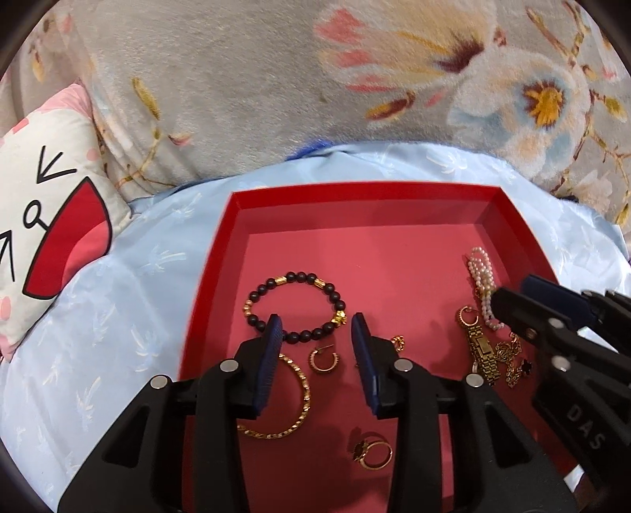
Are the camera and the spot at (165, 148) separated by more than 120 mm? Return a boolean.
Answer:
true
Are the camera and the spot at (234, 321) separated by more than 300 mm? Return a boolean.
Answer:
false
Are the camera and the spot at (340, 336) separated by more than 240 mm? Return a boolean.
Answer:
false
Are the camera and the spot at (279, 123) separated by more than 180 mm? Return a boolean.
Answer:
true
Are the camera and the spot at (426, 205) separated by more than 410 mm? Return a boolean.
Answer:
false
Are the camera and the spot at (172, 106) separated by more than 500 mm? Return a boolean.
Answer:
false
